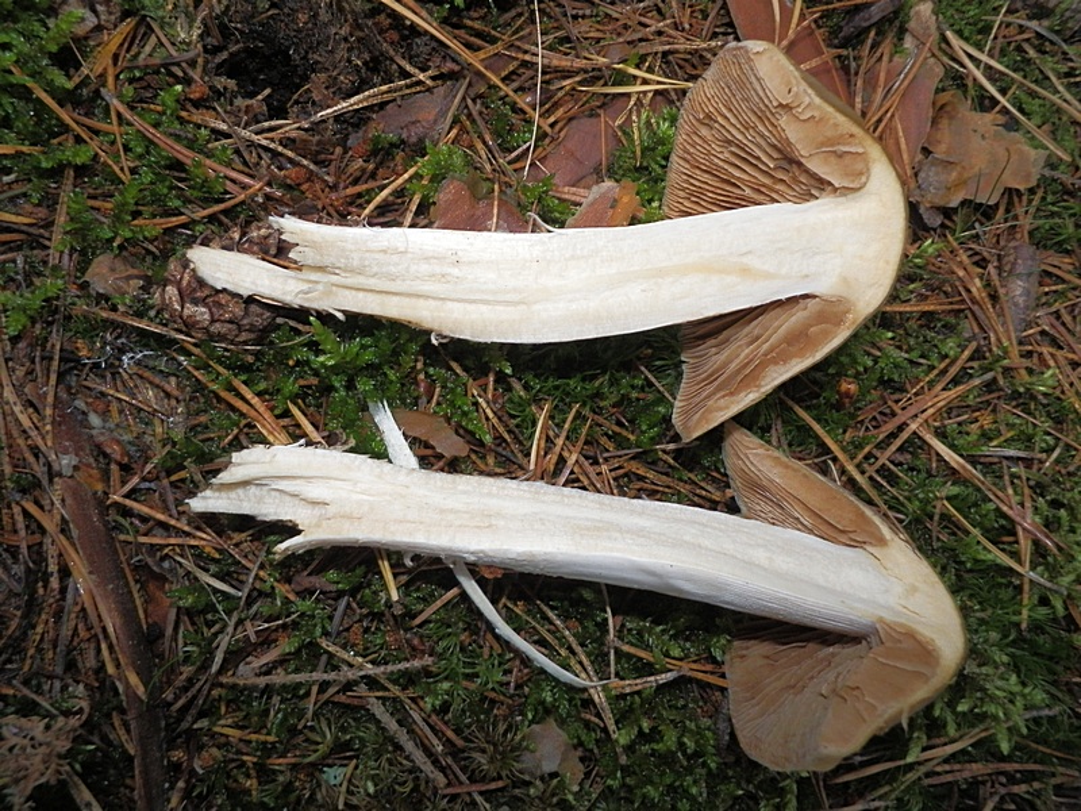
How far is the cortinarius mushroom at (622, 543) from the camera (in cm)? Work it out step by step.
Endpoints: (249, 449), (889, 730)
Actual size ~ 20.3 cm
Apparent size = sqrt((889 - 249)**2 + (730 - 449)**2) = 699 px
Focal length ~ 750 px
Distance from the camera = focal length * actual size / apparent size = 750 * 20.3 / 699 = 21.8 cm
